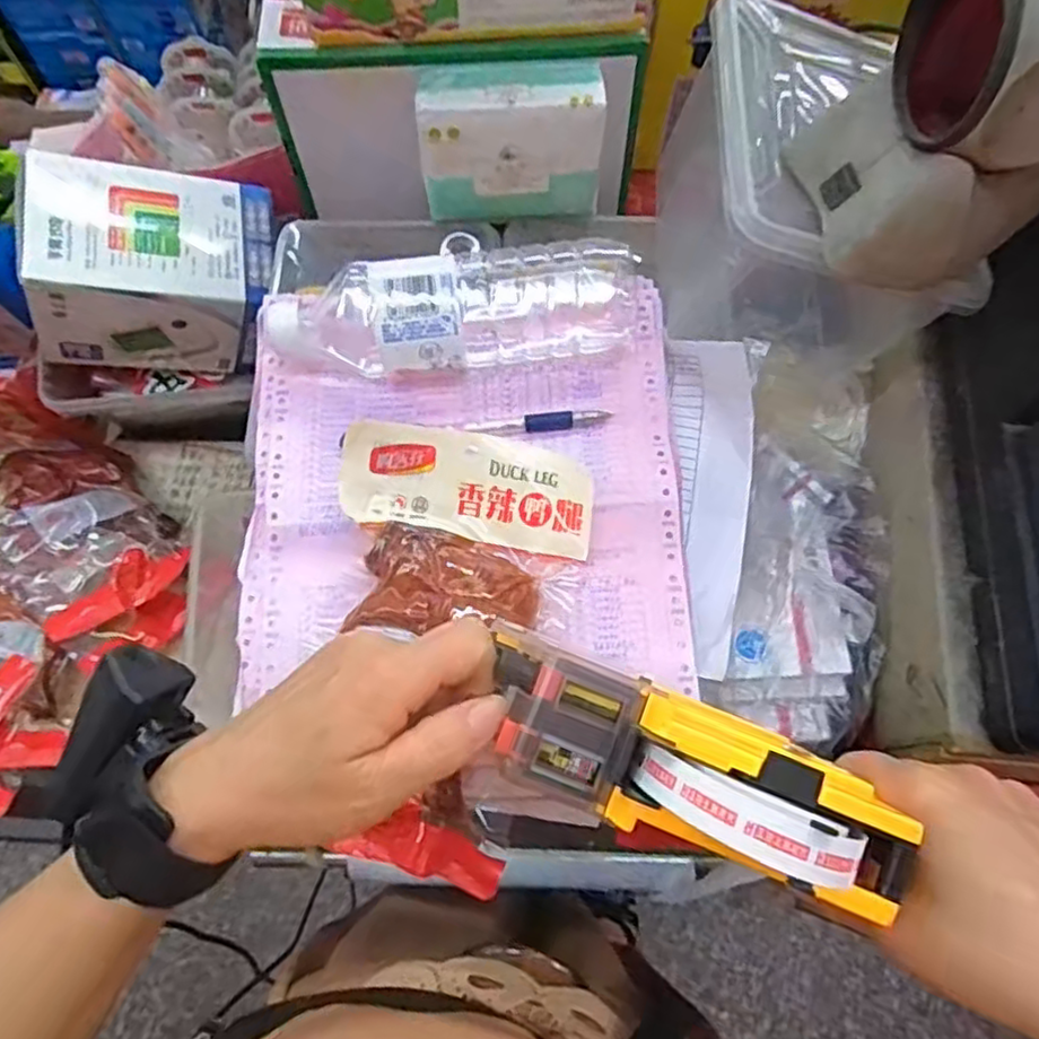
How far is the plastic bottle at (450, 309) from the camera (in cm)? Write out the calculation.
Edge pixels: (260, 330), (631, 295)
Physical size ≈ 22.0 cm
Size in the image = √((631 - 260)² + (330 - 295)²) = 373 px
Focal length ≈ 750 px
Distance from the camera = focal length × physical size / size in the image = 750 × 22.0 / 373 = 44.2 cm
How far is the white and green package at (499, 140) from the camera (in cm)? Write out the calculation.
Edge pixels: (417, 135), (605, 135)
Physical size ≈ 12.4 cm
Size in the image = 605 - 417 = 188 px
Distance from the camera = focal length × physical size / size in the image = 750 × 12.4 / 188 = 49.5 cm
